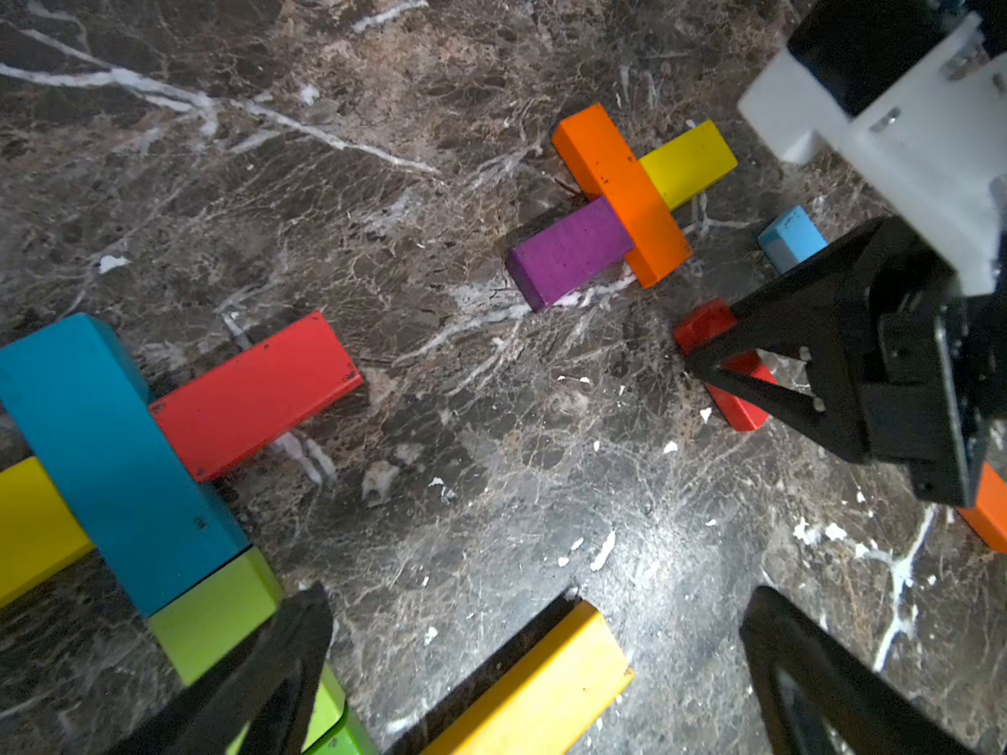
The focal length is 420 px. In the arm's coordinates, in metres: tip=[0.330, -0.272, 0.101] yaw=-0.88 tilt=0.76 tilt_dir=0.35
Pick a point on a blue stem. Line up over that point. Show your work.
Blue stem: at (112, 457)
Going straight down, the gripper lands at: (466, 547)
Error right in the picture ≈ -0.115 m
Error up in the picture ≈ 0.032 m
Picture right, in the arm's axes = (cos(yaw), sin(yaw)) = (cos(-0.88), sin(-0.88)) = (0.637, -0.771)
Picture up, in the arm's axes = (-sin(yaw), cos(yaw)) = (0.771, 0.637)
Move = error right × picture right + error up × picture up = -0.115 × (0.637, -0.771) + 0.032 × (0.771, 0.637) = (-0.049, 0.109) m
Goal = tip + move = (0.330, -0.272) + (-0.049, 0.109) = (0.281, -0.163) m
Length of the move = √((-0.049)² + 0.109²) = 0.120 m
Already lined up (within 0.02 m)? 0.120 ≥ 0.02, so no
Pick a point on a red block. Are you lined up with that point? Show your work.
Red block: at (253, 391)
Going straight down, the gripper lands at: (466, 547)
Error right in the picture ≈ -0.079 m
Error up in the picture ≈ 0.054 m
Picture right, in the arm's axes = (cos(yaw), sin(yaw)) = (cos(-0.88), sin(-0.88)) = (0.637, -0.771)
Picture up, in the arm's axes = (-sin(yaw), cos(yaw)) = (0.771, 0.637)
Move = error right × picture right + error up × picture up = -0.079 × (0.637, -0.771) + 0.054 × (0.771, 0.637) = (-0.009, 0.095) m
Goal = tip + move = (0.330, -0.272) + (-0.009, 0.095) = (0.321, -0.177) m
Length of the move = √((-0.009)² + 0.095²) = 0.095 m
Lined up (within 0.02 m)? 0.095 ≥ 0.02, so no
